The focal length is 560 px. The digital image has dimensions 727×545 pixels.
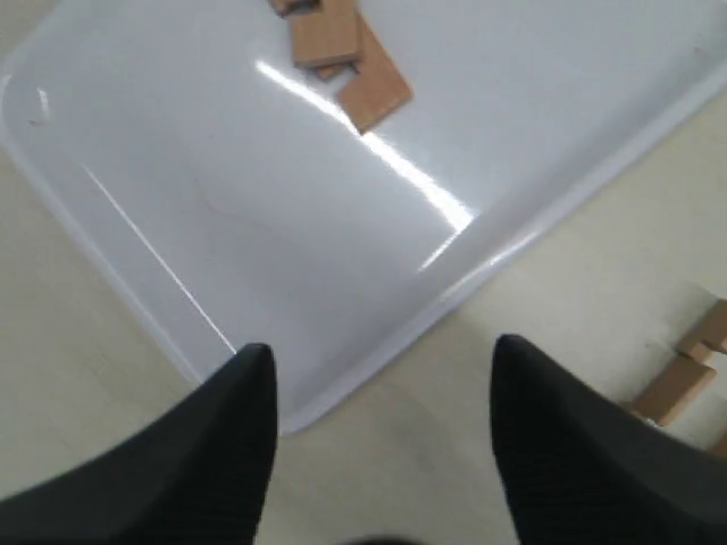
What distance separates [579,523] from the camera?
74mm

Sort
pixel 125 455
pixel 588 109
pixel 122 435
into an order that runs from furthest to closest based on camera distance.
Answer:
pixel 122 435 > pixel 588 109 > pixel 125 455

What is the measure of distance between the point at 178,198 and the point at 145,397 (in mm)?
82

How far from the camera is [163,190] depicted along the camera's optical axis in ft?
0.745

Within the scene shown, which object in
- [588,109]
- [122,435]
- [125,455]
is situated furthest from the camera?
[122,435]

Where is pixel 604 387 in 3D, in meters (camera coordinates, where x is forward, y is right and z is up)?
(0.212, 0.091, -0.052)

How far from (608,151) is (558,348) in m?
0.075

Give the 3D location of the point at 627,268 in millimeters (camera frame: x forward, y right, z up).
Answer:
(210, 99, -7)

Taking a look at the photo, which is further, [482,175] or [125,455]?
[482,175]

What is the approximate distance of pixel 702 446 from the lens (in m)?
0.209

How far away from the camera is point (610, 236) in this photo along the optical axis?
211 mm

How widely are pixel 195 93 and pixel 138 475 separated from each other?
187mm

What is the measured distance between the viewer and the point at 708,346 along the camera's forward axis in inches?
7.84

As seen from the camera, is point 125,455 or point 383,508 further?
point 383,508

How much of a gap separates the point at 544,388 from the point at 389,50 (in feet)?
0.530

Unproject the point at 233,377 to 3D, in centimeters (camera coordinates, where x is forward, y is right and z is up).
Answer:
(9.7, -2.2, -2.2)

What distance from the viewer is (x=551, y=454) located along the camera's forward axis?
8.5 centimetres

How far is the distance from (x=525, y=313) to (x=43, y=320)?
0.639 ft

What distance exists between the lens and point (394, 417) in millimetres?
220

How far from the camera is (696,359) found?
19.9cm

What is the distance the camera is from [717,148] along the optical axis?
20.6 centimetres

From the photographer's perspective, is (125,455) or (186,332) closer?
(125,455)

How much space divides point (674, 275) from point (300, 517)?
6.71 inches
